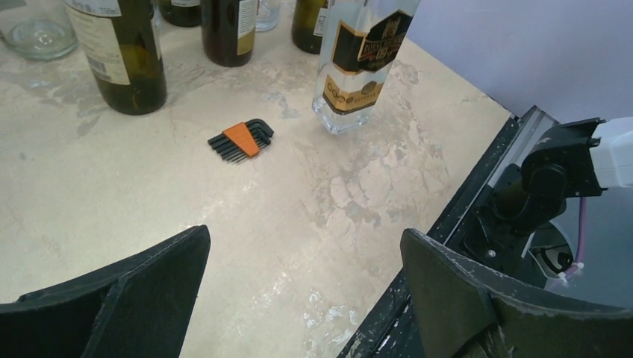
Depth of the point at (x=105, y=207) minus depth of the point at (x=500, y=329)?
25.8 cm

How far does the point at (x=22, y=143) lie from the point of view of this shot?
33.9 cm

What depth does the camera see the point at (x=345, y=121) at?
40.2 cm

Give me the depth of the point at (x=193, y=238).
12.9 cm

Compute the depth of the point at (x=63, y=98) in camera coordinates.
38.0 cm

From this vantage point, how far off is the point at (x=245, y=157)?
40.0 cm

